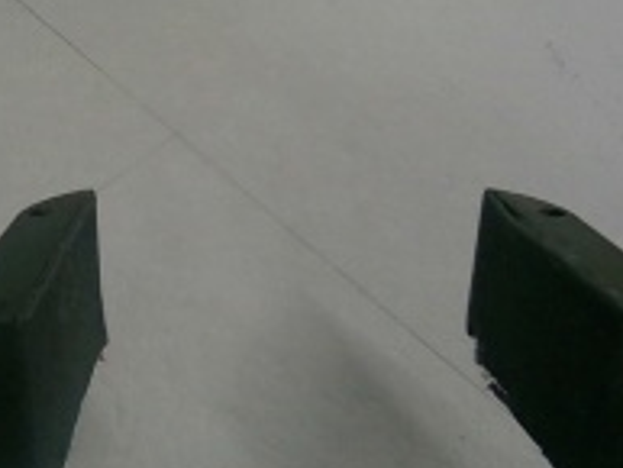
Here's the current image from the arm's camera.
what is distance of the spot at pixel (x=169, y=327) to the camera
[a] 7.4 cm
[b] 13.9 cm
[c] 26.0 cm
b

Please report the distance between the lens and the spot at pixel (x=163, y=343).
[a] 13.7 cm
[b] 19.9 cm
a

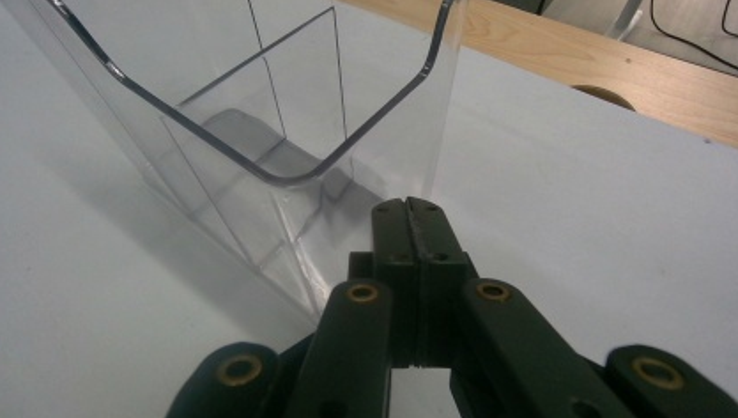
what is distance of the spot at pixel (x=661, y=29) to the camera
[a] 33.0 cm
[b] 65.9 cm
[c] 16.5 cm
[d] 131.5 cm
d

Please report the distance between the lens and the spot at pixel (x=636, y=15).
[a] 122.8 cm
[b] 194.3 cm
a

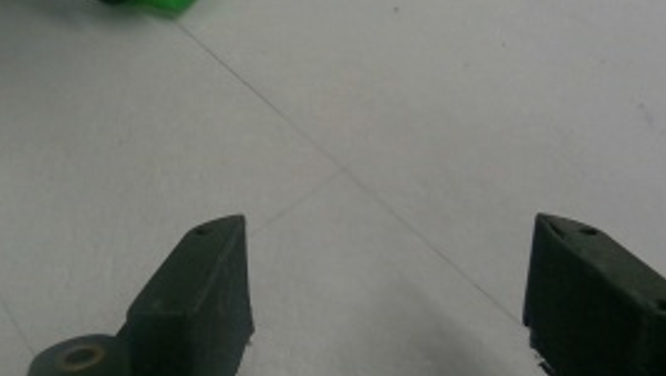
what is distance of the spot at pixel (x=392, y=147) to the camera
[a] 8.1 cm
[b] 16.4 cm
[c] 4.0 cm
b

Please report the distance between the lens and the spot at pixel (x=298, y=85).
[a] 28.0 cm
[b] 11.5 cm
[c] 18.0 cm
c

